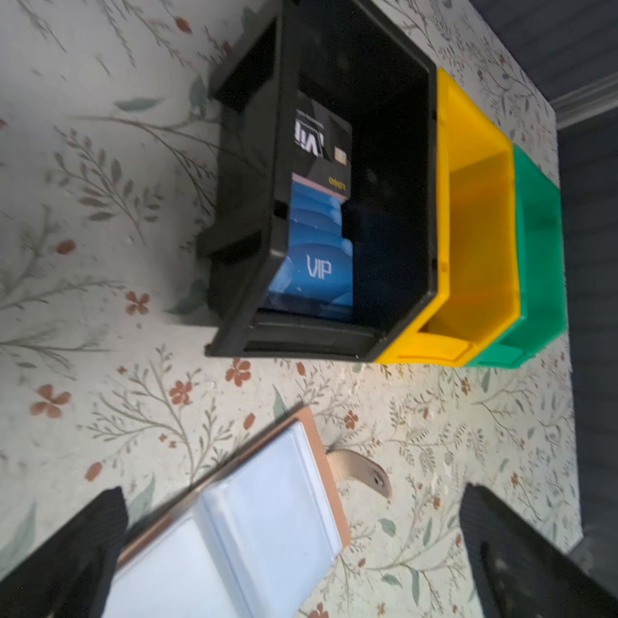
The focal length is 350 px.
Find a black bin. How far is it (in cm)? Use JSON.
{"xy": [324, 48], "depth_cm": 20.0}
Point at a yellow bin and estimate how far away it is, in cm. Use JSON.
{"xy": [475, 307], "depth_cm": 29.6}
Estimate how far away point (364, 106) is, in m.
0.244
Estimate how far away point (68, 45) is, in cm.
16.4
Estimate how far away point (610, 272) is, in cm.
61.0
